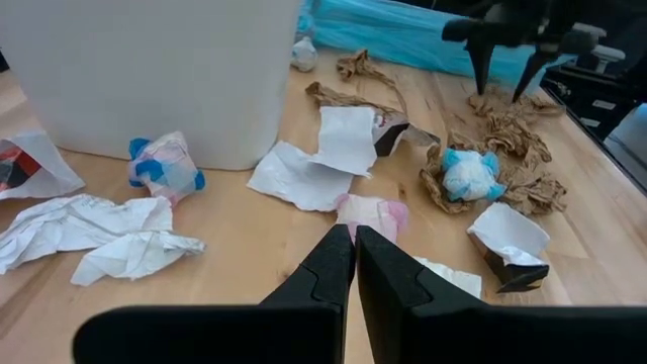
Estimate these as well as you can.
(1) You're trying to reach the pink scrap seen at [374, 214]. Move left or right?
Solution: right
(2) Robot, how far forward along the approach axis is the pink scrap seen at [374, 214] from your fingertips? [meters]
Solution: about 0.117 meters
